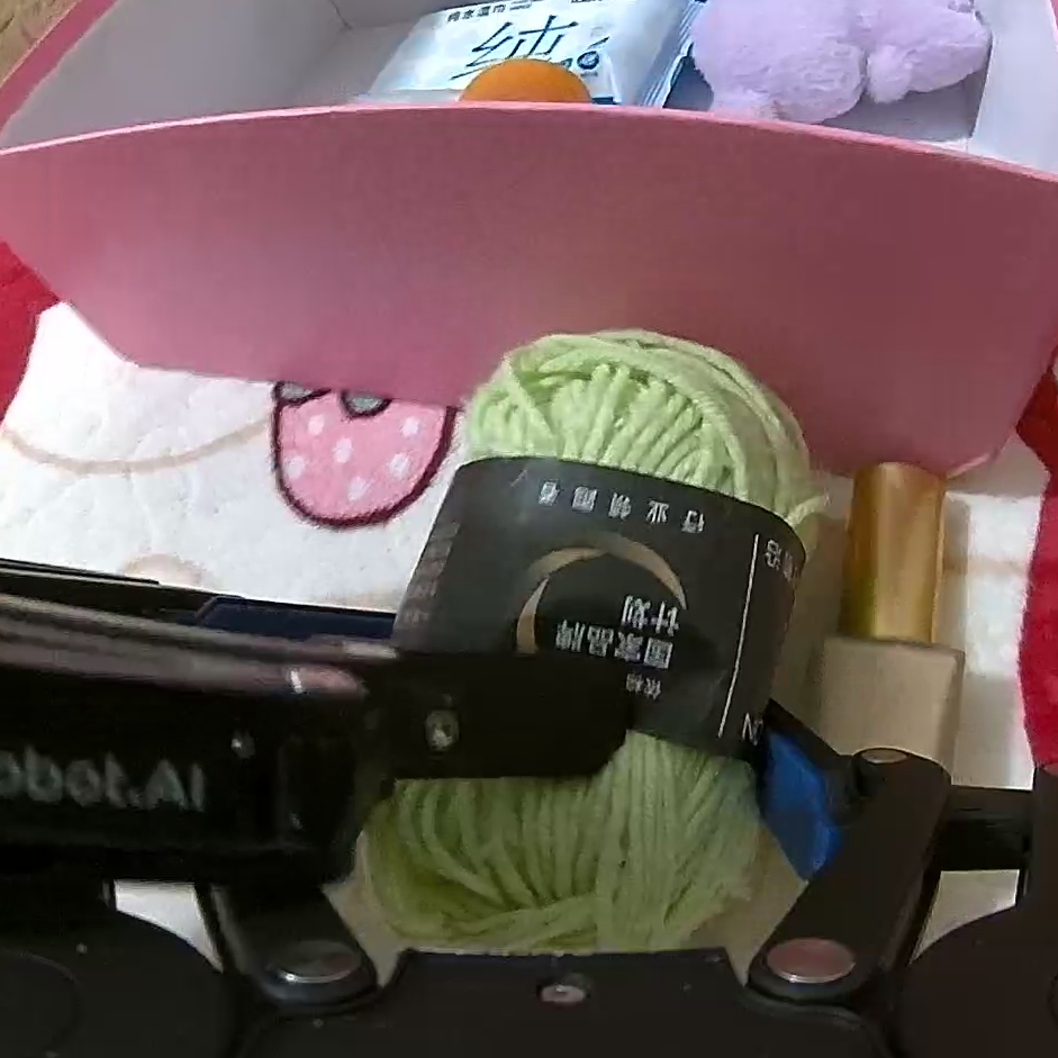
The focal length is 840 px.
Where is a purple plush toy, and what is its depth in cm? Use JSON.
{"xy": [775, 47], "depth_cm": 23.1}
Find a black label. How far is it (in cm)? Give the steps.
Pixel: (669, 580)
Endpoints: (434, 528), (779, 646)
Size in pixels = √((779 - 434)² + (646 - 528)²) = 365 px
Physical size ≈ 5.8 cm
Distance = focal length × physical size / size in pixels = 840 × 5.8 / 365 = 13.3 cm
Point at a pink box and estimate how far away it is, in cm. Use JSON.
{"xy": [181, 159], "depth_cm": 15.4}
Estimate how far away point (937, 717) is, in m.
0.150
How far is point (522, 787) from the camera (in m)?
0.116
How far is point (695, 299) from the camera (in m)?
0.157
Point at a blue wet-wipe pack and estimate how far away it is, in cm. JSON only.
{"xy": [625, 42], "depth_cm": 25.0}
